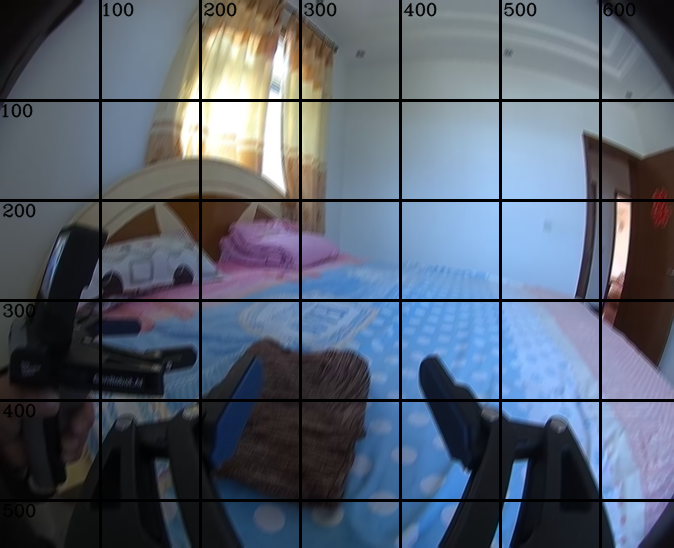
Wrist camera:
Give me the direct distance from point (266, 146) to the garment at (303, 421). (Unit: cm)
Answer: About 156.7 cm
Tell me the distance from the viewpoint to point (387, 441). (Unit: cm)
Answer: About 25.7 cm
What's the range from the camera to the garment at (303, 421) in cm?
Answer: About 25.0 cm
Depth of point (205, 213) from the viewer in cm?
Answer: About 109.8 cm
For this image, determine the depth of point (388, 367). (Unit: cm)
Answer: About 42.0 cm
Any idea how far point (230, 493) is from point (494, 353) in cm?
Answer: About 51.7 cm
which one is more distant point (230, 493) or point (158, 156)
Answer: Point (158, 156)
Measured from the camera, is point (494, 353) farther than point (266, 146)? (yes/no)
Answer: No
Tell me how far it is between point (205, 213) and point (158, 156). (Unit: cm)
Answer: About 39.0 cm
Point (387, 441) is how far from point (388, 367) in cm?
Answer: About 17.1 cm
